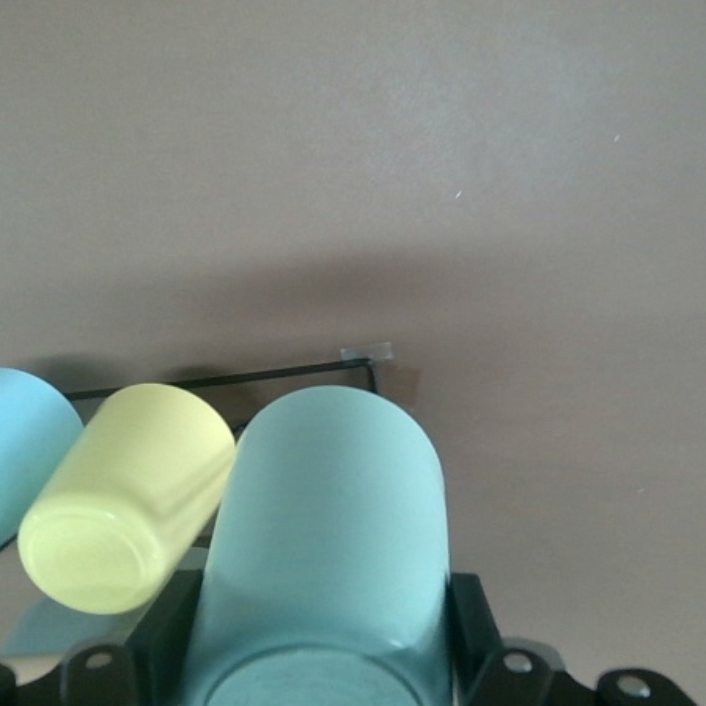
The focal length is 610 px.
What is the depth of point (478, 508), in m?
0.396
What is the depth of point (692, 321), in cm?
35.4
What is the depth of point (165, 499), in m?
0.242
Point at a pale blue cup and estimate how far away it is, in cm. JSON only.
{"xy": [319, 656], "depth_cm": 11.5}
